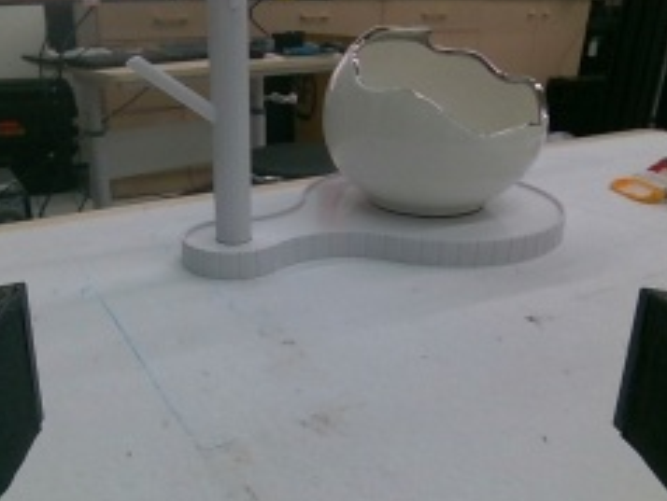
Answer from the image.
Grasp planning: width of the white eggshell-shaped bowl at pixel (432, 121)?
(A) 1.2 centimeters
(B) 12.4 centimeters
(C) 2.6 centimeters
(D) 5.7 centimeters
B
